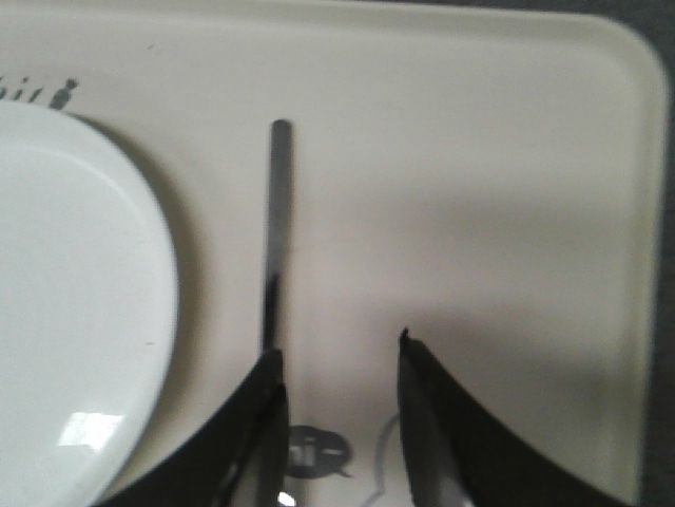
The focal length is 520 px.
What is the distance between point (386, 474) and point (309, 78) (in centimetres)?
16.4

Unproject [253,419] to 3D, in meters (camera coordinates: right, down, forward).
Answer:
(-0.013, 0.028, 0.083)

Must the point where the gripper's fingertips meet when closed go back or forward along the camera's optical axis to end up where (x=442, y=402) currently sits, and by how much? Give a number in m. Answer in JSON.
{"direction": "back", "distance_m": 0.030}

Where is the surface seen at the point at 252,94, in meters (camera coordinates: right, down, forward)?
(-0.036, -0.064, 0.229)

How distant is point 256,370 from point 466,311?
121 millimetres

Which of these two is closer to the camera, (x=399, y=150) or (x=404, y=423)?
(x=404, y=423)

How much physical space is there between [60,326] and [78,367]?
18mm

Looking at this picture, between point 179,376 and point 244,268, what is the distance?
0.160 ft

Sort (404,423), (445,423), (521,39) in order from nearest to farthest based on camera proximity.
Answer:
(445,423) < (404,423) < (521,39)

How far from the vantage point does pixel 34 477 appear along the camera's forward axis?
0.649 ft

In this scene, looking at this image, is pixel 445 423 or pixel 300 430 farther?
pixel 300 430

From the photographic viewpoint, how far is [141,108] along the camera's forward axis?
0.230 meters

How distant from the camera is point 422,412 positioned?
0.288ft

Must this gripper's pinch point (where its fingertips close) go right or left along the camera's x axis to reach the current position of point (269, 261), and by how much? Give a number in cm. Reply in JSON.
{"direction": "left", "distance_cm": 2.9}

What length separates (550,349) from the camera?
196 millimetres

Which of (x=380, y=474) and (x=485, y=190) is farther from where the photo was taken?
(x=485, y=190)

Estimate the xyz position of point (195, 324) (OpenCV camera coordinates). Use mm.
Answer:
(-56, 33, 209)

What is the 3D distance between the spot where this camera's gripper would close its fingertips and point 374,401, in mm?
86

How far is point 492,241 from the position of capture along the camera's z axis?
0.679 ft

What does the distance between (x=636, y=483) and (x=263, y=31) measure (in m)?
0.231

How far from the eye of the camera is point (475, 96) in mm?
221

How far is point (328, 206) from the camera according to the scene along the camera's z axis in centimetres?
21.5

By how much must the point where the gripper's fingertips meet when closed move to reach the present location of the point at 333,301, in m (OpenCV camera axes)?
(-0.003, -0.008, 0.090)

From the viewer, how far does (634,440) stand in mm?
187

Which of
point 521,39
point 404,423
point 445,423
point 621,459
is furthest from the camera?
point 521,39

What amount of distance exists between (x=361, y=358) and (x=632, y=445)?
10.1 centimetres

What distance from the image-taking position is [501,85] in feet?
0.724
